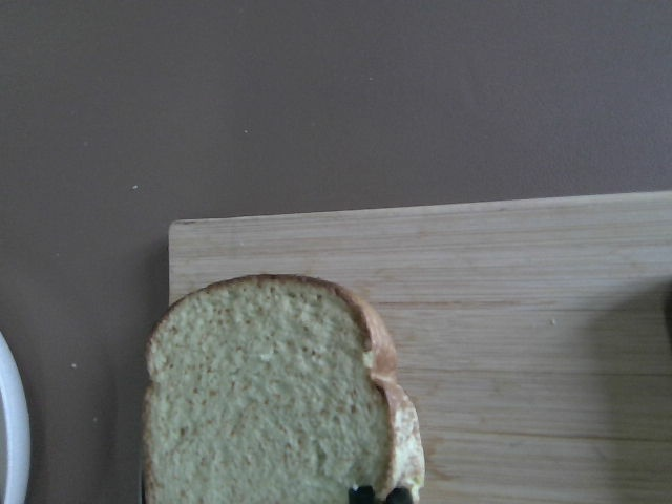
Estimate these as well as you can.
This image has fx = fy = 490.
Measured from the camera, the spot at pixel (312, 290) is 14.8 cm away.
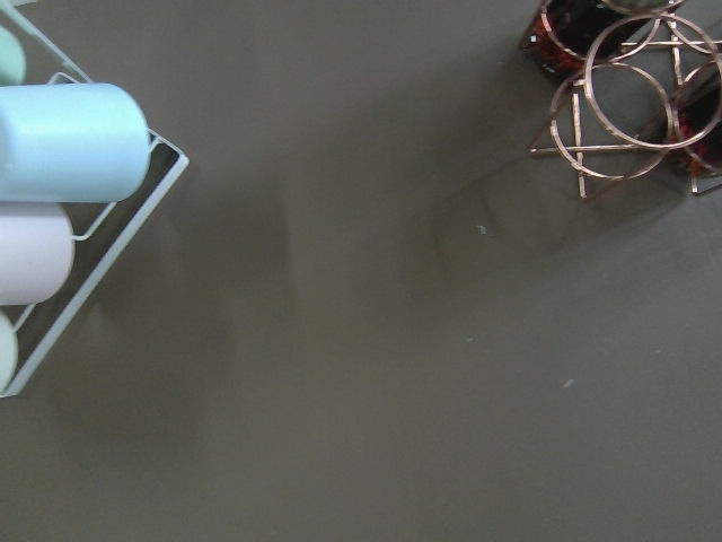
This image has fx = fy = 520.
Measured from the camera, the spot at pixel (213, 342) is 35.7 cm away.
